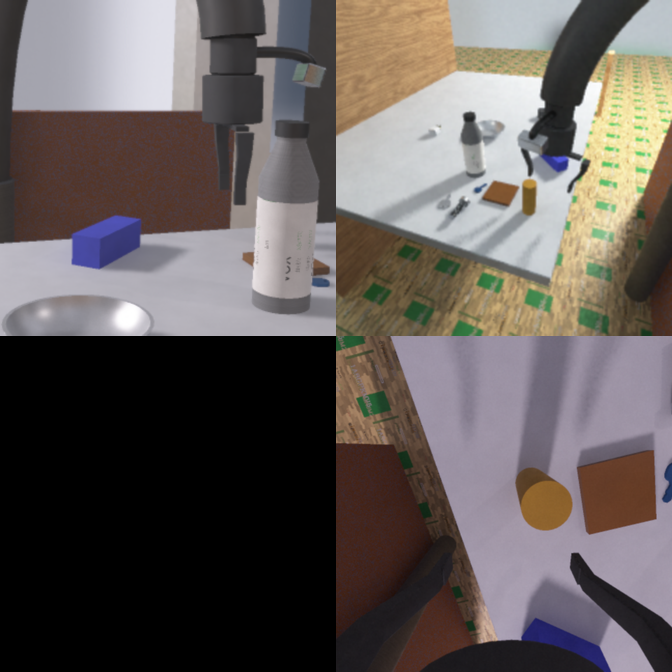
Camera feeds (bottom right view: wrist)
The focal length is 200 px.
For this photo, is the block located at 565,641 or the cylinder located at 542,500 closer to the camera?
The cylinder
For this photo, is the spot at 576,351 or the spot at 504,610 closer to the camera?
The spot at 576,351
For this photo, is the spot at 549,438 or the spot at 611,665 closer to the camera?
The spot at 549,438
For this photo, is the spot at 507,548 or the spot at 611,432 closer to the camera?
The spot at 611,432
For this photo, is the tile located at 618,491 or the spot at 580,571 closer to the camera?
The spot at 580,571
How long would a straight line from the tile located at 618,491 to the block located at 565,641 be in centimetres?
About 17.9 cm
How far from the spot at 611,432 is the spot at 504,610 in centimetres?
About 22.0 cm
